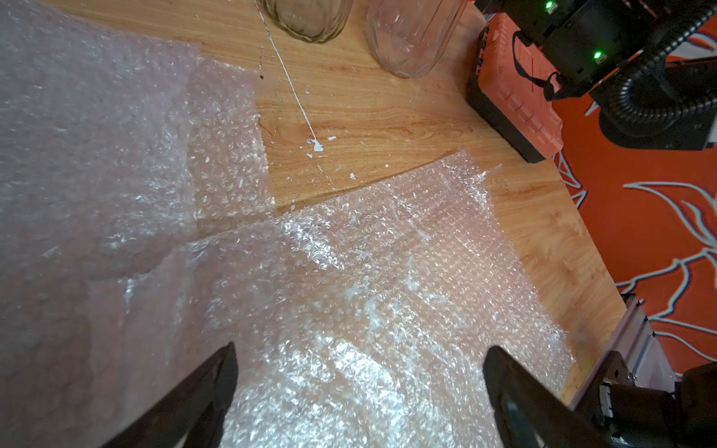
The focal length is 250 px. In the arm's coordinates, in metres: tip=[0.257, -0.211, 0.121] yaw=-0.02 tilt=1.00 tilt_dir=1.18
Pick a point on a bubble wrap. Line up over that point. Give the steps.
Bubble wrap: at (329, 372)
Spot straight below the gripper: (292, 350)
Offset right in the image ≈ 0.029 m
Offset up in the image ≈ -0.014 m
Image right, in the arm's axes = (cos(yaw), sin(yaw)) = (cos(-0.02), sin(-0.02)) = (1.000, -0.020)
Image up, in the arm's axes = (-sin(yaw), cos(yaw)) = (0.020, 1.000)
Move = offset right × image right + offset up × image up = 0.029 × (1.000, -0.020) + (-0.014) × (0.020, 1.000) = (0.029, -0.015) m
Goal = tip + move = (0.257, -0.211) + (0.029, -0.015) = (0.286, -0.226) m
Length of the move = √(0.029² + (-0.015)²) = 0.033 m
Lined up already (within 0.02 m)? 0.033 ≥ 0.02, so no
